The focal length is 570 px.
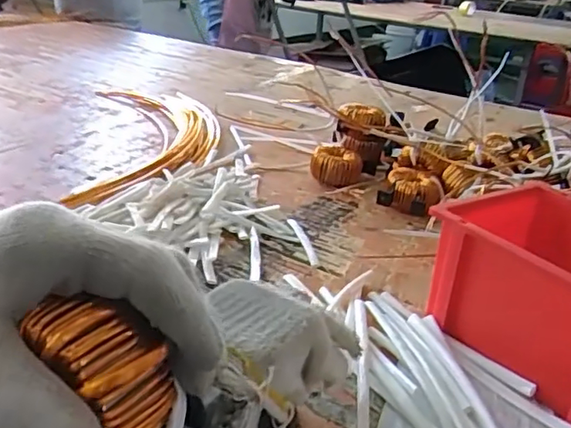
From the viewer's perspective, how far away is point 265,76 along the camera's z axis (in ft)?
4.77

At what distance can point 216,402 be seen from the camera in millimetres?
267

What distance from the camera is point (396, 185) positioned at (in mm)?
765

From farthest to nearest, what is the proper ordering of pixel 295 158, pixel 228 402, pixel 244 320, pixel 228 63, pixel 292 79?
1. pixel 228 63
2. pixel 292 79
3. pixel 295 158
4. pixel 244 320
5. pixel 228 402

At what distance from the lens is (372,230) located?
716 millimetres

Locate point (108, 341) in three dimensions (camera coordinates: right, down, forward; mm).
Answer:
(-71, 51, 231)

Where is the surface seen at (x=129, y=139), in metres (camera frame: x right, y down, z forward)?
(-0.262, -0.124, 0.963)

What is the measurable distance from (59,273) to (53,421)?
5.8 centimetres

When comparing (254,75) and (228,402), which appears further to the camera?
(254,75)

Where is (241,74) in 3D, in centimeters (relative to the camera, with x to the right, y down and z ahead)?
(-11.5, -36.1, 148.0)

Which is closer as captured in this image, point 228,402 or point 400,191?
point 228,402

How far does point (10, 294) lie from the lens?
0.23 meters

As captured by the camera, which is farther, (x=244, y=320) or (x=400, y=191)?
(x=400, y=191)

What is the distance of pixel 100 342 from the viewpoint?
230mm

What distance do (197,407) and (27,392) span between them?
8.1cm

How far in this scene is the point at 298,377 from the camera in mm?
345

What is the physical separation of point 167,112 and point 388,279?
63.0 cm

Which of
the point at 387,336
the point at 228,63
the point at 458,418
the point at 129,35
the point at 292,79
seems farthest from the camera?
the point at 129,35

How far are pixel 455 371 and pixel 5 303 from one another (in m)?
0.37

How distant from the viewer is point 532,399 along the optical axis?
452 millimetres

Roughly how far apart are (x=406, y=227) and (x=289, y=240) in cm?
16.1

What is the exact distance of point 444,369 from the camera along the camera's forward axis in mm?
474

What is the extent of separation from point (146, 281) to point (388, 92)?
1.29 m
